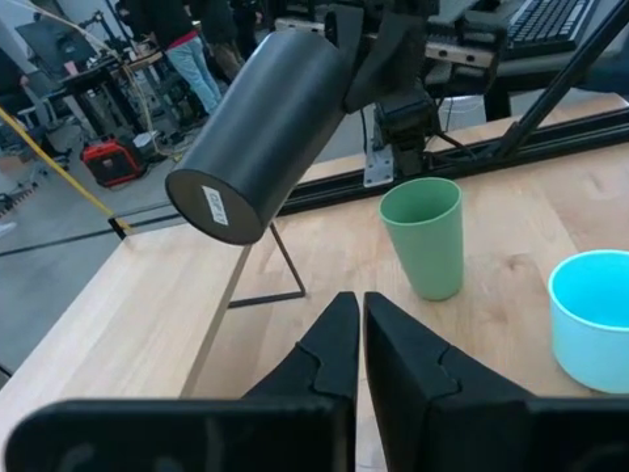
- relative depth the spot at pixel 121,148 wrt the spot at pixel 564,268: 141.8 in
- the spot at pixel 431,379 depth (from camera): 2.5 in
- the spot at pixel 193,182 camera depth: 8.8 in
- 3D distance between the spot at pixel 587,155 and the spot at pixel 193,182: 24.2 in
- the spot at pixel 121,148 / the spot at pixel 202,216 distance: 164.0 in
